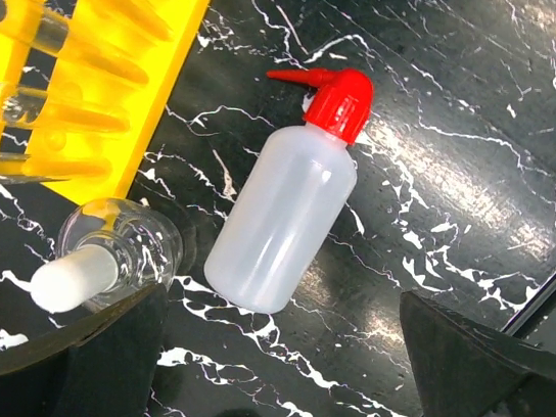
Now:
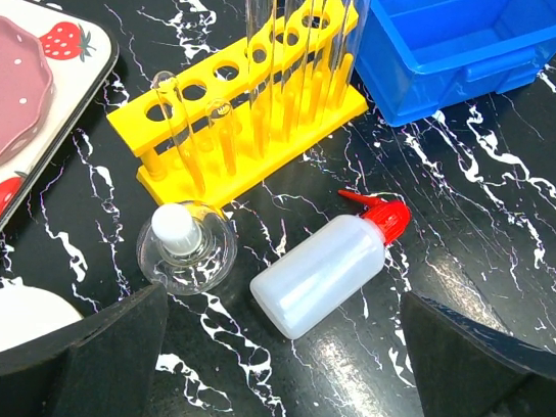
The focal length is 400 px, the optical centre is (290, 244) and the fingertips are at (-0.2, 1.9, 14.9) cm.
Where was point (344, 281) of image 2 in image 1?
[307, 229]
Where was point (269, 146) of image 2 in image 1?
[144, 62]
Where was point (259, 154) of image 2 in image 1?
[136, 84]
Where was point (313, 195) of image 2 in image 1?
[237, 96]
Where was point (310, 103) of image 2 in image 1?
out of view
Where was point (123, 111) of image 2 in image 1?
out of view
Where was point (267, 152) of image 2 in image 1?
[147, 72]
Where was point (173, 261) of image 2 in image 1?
[106, 292]
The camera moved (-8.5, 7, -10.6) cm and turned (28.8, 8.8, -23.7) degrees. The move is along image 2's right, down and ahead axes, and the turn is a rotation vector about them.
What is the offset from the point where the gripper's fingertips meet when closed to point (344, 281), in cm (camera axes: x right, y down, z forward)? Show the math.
Same point in image 1: (307, 229)
Lens distortion: small
Corrected for the turn = (307, 229) rotated by (-28.8, -8.8, 23.7) degrees = (204, 435)
Disparity in y = 435 - 281 = 154 px
Pixels from centre = 435 - 244 = 191 px
Depth = (focal length * move down - pixels from centre * move ahead) / disparity = (400 * 7 - 191 * (-10.6)) / 154 = (2800 - (-2024.6)) / 154 = 4824.6 / 154 = 31.3 cm
Right of the camera = (x - centre x) * depth / focal length = (344 - 290) * 31.3 / 400 = 4.2 cm
Down from the camera = (y - centre y) * depth / focal length = (281 - 244) * 31.3 / 400 = 2.9 cm
Offset = (right, down, depth) - fingertips = (4.2, 2.9, 31.3) - (-0.2, 1.9, 14.9) = (4.4, 1.0, 16.4) cm
Between the fingers? no
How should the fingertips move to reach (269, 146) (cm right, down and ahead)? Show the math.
Same point in image 1: (144, 62)
Lens distortion: small
Corrected for the turn = (144, 62) rotated by (-28.8, -8.8, 23.7) degrees = (136, 214)
Disparity in x = 136 - 269 = -133 px
Pixels from centre = 136 - 290 = -154 px
Depth = (focal length * move right - pixels from centre * move ahead) / disparity = (400 * (-8.5) - (-154) * (-10.6)) / (-133) = (-3400 - 1632.4) / (-133) = -5032.4 / (-133) = 37.8 cm
Right of the camera = (x - centre x) * depth / focal length = (269 - 290) * 37.8 / 400 = -2.0 cm
Down from the camera = (y - centre y) * depth / focal length = (146 - 244) * 37.8 / 400 = -9.3 cm
Offset = (right, down, depth) - fingertips = (-2.0, -9.3, 37.8) - (-0.2, 1.9, 14.9) = (-1.8, -11.2, 22.9) cm
Between the fingers? no
